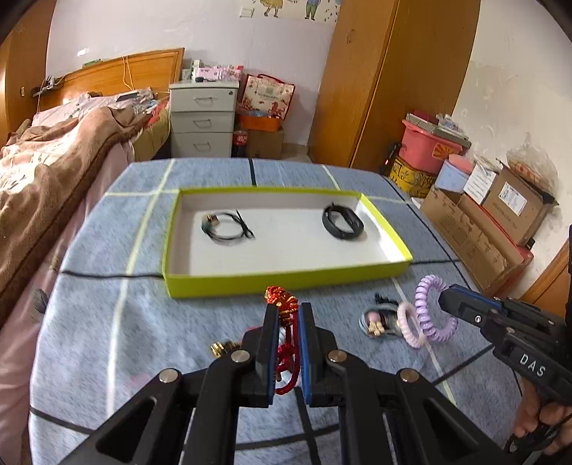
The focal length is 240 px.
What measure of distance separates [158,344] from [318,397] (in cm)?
16.5

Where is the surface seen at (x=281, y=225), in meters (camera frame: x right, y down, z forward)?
(-0.006, -0.010, 0.308)

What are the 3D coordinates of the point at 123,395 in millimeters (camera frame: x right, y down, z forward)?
(-128, 123, 115)

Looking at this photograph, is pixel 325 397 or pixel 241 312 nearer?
pixel 325 397

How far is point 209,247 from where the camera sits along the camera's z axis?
0.842 feet

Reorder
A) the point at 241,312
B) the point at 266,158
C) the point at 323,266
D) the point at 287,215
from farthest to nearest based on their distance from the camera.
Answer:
the point at 266,158 → the point at 287,215 → the point at 323,266 → the point at 241,312

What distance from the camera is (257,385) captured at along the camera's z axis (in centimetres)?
6.0

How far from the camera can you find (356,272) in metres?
0.237

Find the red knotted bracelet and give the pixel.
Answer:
[284,308]

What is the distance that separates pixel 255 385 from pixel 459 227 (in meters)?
0.806

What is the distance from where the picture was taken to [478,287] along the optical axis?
52.8cm

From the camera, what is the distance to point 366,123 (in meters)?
1.017

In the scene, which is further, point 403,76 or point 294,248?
point 403,76

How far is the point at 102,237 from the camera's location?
0.232m

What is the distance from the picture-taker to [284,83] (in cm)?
142.2

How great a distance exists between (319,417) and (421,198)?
1.240 metres

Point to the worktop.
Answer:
(100, 311)

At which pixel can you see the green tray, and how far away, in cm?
(283, 280), 21.4 cm

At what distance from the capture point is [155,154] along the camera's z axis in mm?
1052

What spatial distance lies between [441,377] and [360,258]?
180 millimetres
